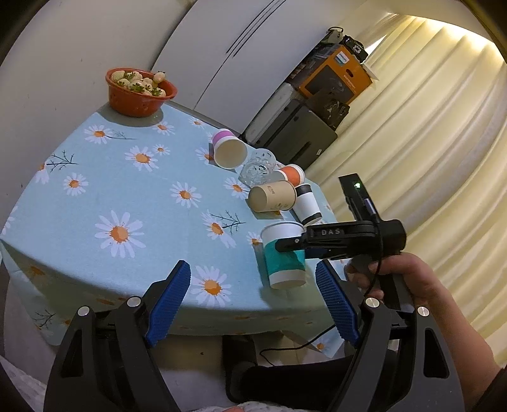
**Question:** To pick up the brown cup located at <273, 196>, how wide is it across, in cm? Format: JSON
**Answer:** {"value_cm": 5.6}

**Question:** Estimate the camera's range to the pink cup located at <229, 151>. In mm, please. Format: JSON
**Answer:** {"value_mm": 406}

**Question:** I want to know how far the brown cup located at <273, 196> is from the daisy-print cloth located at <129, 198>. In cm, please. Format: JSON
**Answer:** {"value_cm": 25.8}

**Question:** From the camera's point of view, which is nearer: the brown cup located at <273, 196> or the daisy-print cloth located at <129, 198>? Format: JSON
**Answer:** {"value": "daisy-print cloth"}

